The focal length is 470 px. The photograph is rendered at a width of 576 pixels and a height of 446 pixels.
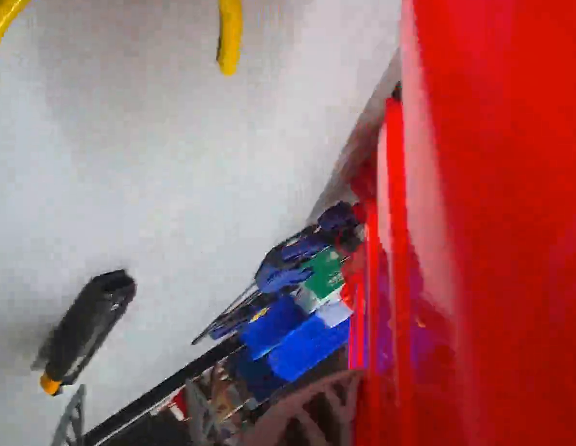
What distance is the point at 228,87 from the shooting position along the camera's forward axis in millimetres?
280

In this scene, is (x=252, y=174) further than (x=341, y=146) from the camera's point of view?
No

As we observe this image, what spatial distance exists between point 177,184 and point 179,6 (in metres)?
0.153

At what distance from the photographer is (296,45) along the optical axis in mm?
282

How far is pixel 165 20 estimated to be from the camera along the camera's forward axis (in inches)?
8.24

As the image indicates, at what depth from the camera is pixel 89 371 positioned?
58.1 cm

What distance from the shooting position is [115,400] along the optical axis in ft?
2.712

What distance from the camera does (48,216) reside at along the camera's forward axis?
10.89 inches

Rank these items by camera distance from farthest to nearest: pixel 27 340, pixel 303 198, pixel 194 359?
pixel 194 359 → pixel 303 198 → pixel 27 340

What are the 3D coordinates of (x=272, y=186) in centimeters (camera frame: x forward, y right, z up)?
(45.4, -1.6, 3.5)

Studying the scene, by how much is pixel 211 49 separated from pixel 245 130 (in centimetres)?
9.4

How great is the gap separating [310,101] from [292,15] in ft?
0.334

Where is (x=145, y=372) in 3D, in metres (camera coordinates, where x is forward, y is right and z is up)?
(0.793, -0.238, -0.245)

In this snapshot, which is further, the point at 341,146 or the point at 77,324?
the point at 341,146

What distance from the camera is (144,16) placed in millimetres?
201

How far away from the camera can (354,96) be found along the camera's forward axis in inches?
15.53

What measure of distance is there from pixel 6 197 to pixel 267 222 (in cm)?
31.5

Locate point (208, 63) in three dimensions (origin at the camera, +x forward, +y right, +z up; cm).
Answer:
(25.2, -4.2, 8.3)

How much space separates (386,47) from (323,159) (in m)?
0.152

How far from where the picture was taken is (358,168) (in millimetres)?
575

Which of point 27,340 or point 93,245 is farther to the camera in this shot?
point 27,340

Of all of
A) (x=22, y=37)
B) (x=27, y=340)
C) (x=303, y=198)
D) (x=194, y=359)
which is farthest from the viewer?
(x=194, y=359)

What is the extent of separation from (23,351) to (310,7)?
1.175 feet
